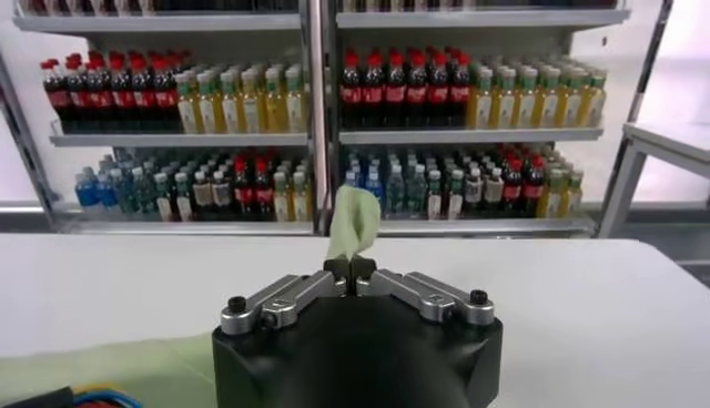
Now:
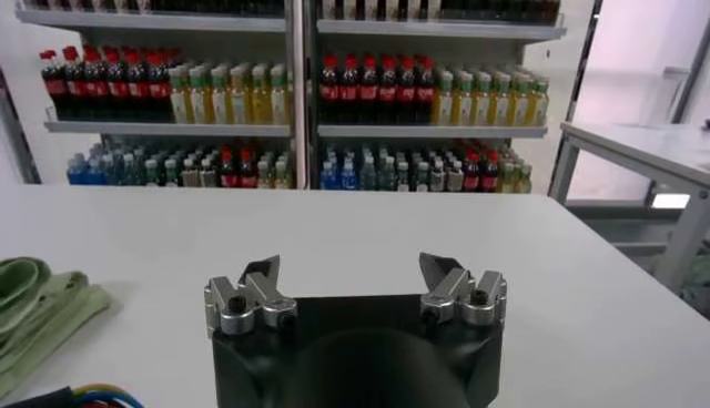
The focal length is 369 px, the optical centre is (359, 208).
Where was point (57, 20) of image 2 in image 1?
[57, 26]
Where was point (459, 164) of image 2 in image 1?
[499, 172]
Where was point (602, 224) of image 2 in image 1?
[658, 229]
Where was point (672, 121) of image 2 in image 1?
out of view
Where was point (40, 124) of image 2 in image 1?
[46, 139]
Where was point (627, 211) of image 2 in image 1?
[686, 213]
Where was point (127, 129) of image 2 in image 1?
[134, 141]
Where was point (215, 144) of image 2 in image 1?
[229, 153]
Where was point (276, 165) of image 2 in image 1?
[294, 176]
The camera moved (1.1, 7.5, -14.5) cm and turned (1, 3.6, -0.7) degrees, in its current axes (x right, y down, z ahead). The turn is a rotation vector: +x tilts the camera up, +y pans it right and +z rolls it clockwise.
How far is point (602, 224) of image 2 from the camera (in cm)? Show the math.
In image 1: (658, 229)
Lens distortion: small
With the camera's turn undone = (658, 229) rotated by (-1, -3.6, 0.7) degrees = (621, 238)
Parallax in x = 621 - 602 = 19 px
Pixels from centre = 621 - 359 = 262 px
Depth = (focal length · move right - pixels from centre · move ahead) / parallax = (369 · 1.1 - 262 · (-14.5)) / 19 = (405.9 - (-3799)) / 19 = 4204.9 / 19 = 221.3 cm
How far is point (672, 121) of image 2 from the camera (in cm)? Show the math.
In image 1: out of view, so can't triangulate
Depth by eye ≈ 202.6 cm
